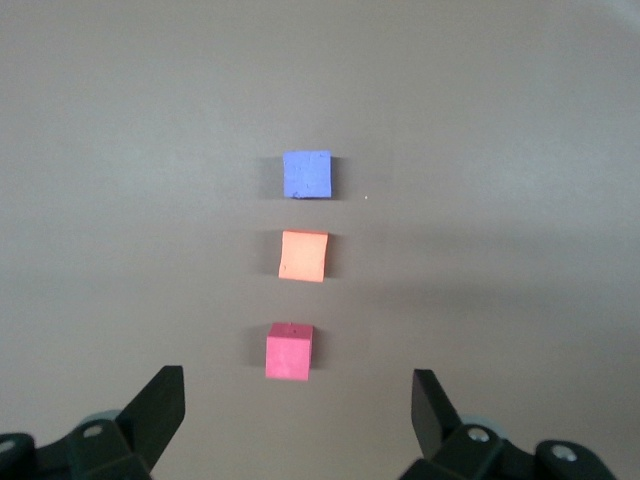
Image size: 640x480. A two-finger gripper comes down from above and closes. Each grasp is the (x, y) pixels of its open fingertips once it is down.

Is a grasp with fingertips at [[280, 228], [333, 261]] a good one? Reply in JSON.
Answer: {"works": true}

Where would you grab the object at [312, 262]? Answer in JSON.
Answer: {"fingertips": [[277, 250], [333, 255]]}

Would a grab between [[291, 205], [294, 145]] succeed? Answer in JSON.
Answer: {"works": true}

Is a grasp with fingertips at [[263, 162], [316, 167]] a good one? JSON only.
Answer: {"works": false, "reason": "finger_hits_object"}

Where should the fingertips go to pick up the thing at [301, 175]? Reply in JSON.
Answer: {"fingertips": [[279, 175], [338, 175]]}

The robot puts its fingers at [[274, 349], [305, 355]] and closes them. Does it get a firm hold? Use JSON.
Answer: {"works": false, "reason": "too_narrow"}

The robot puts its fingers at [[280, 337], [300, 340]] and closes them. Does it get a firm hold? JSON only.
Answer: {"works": false, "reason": "too_narrow"}

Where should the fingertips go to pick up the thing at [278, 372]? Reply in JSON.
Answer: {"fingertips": [[262, 348], [317, 351]]}

